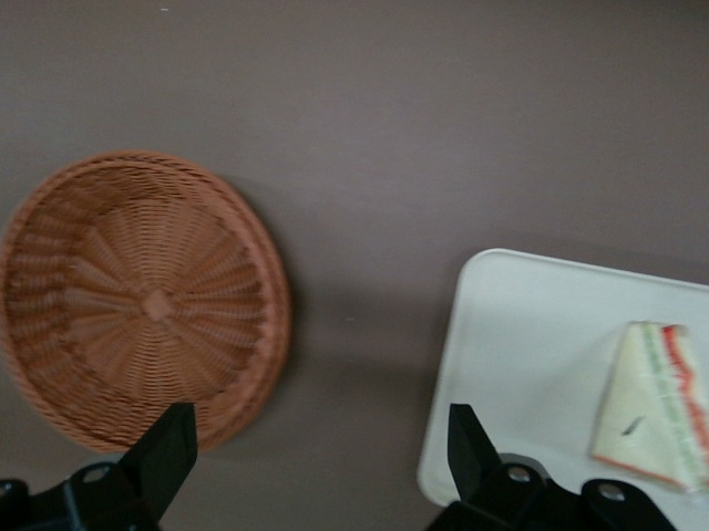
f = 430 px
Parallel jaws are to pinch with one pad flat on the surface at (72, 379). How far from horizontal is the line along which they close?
About 38°
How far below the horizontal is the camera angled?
About 82°
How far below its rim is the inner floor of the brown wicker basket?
About 43 millimetres
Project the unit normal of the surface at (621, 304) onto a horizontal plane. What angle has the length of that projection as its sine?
About 1°
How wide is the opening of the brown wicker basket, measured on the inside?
About 270 millimetres
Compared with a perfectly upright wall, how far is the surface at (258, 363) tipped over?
About 33°
